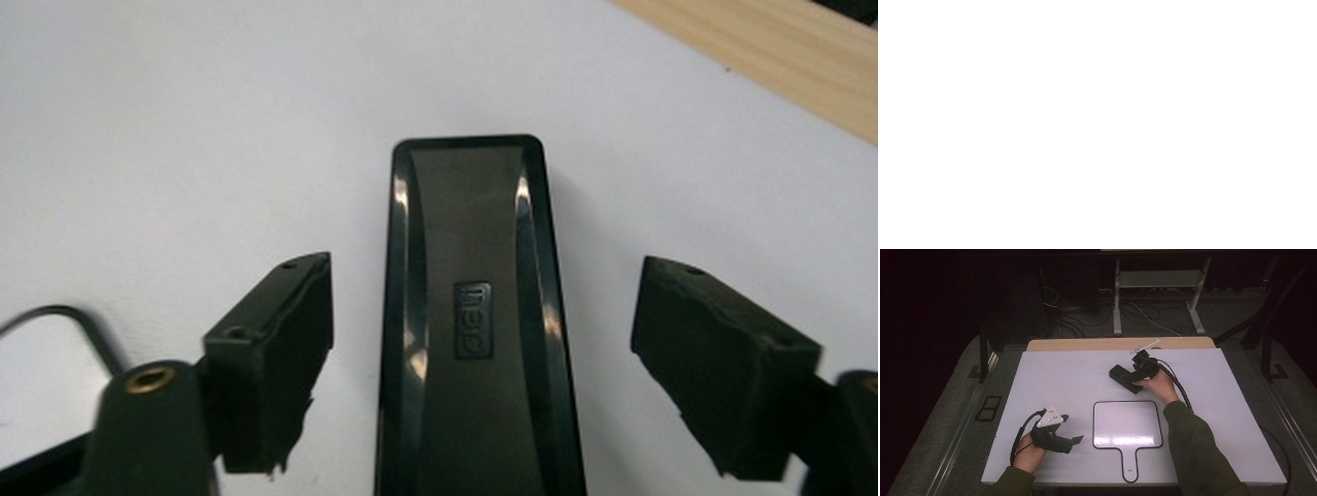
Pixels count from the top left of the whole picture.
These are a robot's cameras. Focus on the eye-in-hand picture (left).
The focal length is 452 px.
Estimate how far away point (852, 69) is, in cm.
17.8
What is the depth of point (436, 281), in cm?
12.5
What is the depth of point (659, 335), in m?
0.090
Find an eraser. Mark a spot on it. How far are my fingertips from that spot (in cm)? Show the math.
Where the fingertips would meet: pixel (473, 274), depth ≈ 11.2 cm
Eraser: pixel (471, 311), depth ≈ 12.1 cm
Ahead = object depth - fingertip depth = 12.1 - 11.2 = 0.9 cm
Right of the fingertips ≈ 0.0 cm
Down from the fingertips ≈ 1.0 cm
Total distance = sqrt(ahead^2 + right^2 + down^2) = sqrt(0.9^2 + 0.0^2 + 1.0^2) = 1.3 cm
